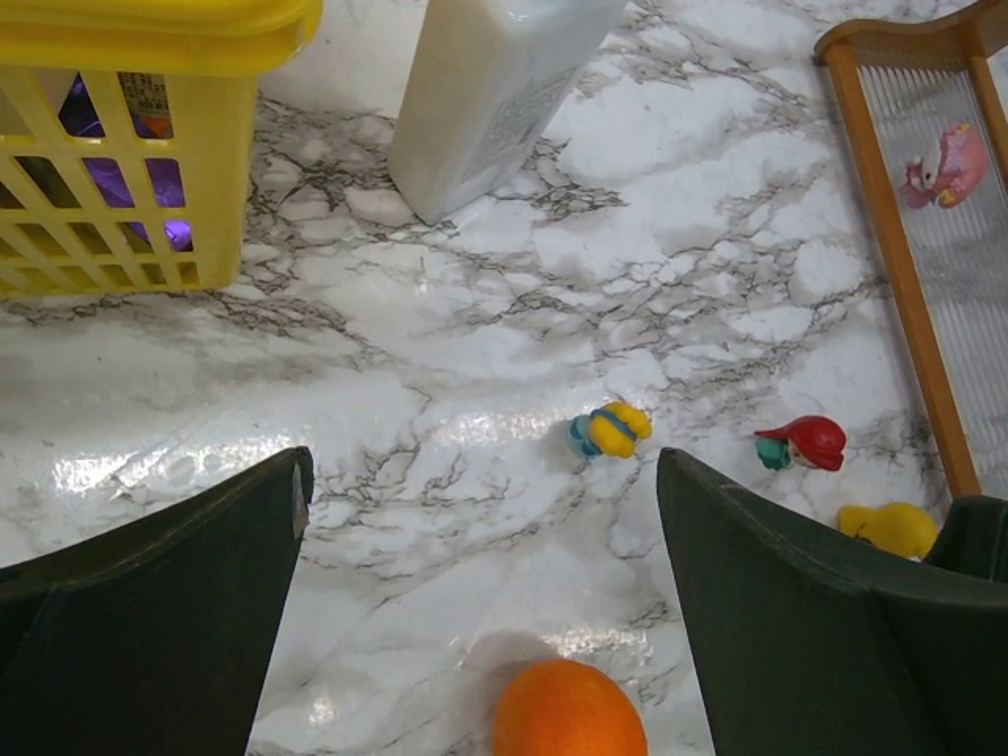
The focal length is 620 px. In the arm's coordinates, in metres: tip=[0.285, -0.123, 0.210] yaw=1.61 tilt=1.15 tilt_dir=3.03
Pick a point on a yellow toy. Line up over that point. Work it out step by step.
Yellow toy: pixel (610, 432)
Spot straight below the gripper: (378, 507)
Gap right in the image ~ 0.114 m
Gap up in the image ~ 0.038 m
Image right, in the arm's axes = (cos(yaw), sin(yaw)) = (cos(1.61), sin(1.61)) = (-0.039, 0.999)
Image up, in the arm's axes = (-sin(yaw), cos(yaw)) = (-0.999, -0.039)
Move = gap right * image right + gap up * image up = 0.114 * (-0.039, 0.999) + 0.038 * (-0.999, -0.039) = (-0.042, 0.112) m
Goal = tip + move = (0.285, -0.123) + (-0.042, 0.112) = (0.243, -0.011) m
Distance to move = sqrt((-0.042)**2 + 0.112**2) = 0.120 m
Lined up to begin with (within 0.02 m)? 0.120 >= 0.02, so no
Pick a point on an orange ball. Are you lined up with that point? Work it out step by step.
Orange ball: pixel (561, 707)
Spot straight below the gripper: (378, 507)
Gap right in the image ~ 0.077 m
Gap up in the image ~ -0.092 m
Image right, in the arm's axes = (cos(yaw), sin(yaw)) = (cos(1.61), sin(1.61)) = (-0.039, 0.999)
Image up, in the arm's axes = (-sin(yaw), cos(yaw)) = (-0.999, -0.039)
Move = gap right * image right + gap up * image up = 0.077 * (-0.039, 0.999) + (-0.092) * (-0.999, -0.039) = (0.089, 0.081) m
Goal = tip + move = (0.285, -0.123) + (0.089, 0.081) = (0.374, -0.042) m
Distance to move = sqrt(0.089**2 + 0.081**2) = 0.120 m
Lined up (within 0.02 m)? 0.120 >= 0.02, so no
